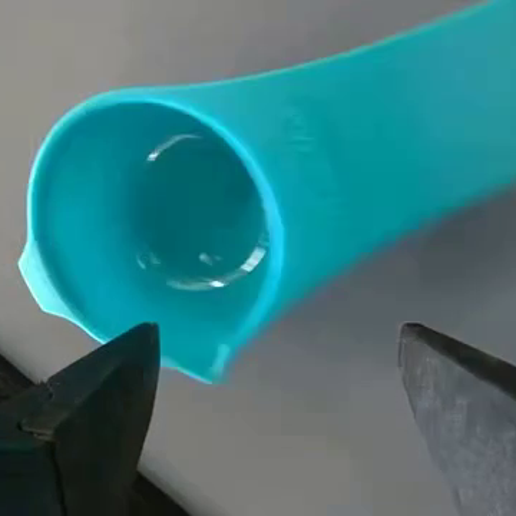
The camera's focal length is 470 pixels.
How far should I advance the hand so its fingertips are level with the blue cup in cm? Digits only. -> 2.3
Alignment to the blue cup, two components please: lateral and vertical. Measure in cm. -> 1.5 to the left, 3.2 up
